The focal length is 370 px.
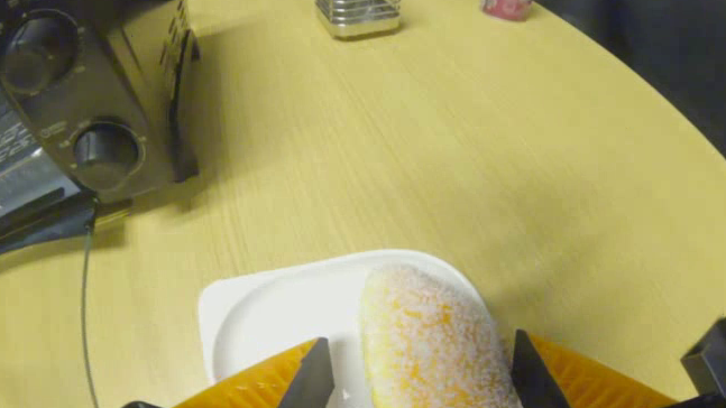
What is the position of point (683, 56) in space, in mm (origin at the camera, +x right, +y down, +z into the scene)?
(482, -272, 359)

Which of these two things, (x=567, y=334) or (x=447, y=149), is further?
(x=447, y=149)

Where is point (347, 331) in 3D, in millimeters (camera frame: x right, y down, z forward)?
(-10, 73, 175)

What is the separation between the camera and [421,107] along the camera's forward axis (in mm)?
276

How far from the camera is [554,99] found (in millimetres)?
289

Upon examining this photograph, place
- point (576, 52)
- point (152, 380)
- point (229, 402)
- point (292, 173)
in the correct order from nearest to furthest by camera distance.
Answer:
point (229, 402)
point (152, 380)
point (292, 173)
point (576, 52)

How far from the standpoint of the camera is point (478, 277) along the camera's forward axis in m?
0.193

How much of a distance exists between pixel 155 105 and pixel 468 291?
216 millimetres

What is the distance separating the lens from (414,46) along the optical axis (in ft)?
1.092

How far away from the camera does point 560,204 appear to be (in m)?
0.221

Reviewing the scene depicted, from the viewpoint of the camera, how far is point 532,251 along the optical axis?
0.201m

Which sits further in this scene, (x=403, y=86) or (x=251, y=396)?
(x=403, y=86)

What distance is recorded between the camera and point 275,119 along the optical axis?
269mm

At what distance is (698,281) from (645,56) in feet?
1.588

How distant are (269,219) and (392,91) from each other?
0.156 metres

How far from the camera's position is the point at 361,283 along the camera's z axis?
19.0 cm

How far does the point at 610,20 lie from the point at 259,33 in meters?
0.565

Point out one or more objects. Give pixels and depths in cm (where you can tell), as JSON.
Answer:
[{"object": "thin cable", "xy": [83, 313]}, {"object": "black toaster oven", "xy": [37, 100]}, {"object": "wooden table", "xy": [486, 145], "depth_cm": 25.3}, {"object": "white plate", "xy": [273, 313], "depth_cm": 18.0}, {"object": "sugar-dusted bun", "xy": [435, 368]}]
